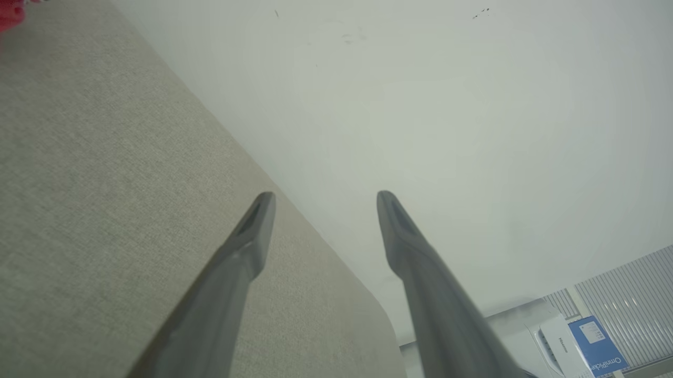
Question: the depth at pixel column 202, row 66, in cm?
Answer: Roughly 50.4 cm

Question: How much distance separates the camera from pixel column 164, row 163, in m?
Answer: Roughly 0.254 m

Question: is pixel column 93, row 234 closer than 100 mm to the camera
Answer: Nope

